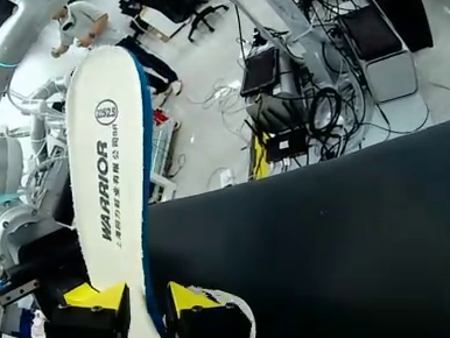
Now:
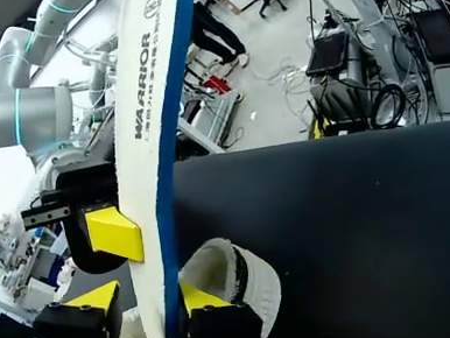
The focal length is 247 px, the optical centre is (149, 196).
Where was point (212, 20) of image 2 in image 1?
[143, 52]
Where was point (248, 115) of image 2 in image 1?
[188, 140]
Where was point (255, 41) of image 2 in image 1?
[186, 66]
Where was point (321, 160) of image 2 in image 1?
[272, 196]
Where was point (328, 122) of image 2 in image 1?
[267, 136]
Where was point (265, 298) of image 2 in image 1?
hidden
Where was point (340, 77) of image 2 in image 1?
[275, 92]
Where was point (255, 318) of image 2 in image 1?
on the gripper
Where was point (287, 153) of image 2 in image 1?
[237, 195]
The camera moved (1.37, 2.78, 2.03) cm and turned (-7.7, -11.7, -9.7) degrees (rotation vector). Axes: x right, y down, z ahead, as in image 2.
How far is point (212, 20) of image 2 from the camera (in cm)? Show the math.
Same point in image 1: (143, 52)
Lens distortion: too large to triangulate
Depth ≈ 186.9 cm
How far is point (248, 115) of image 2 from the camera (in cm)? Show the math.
Same point in image 1: (188, 140)
Lens distortion: too large to triangulate
Depth ≈ 168.2 cm
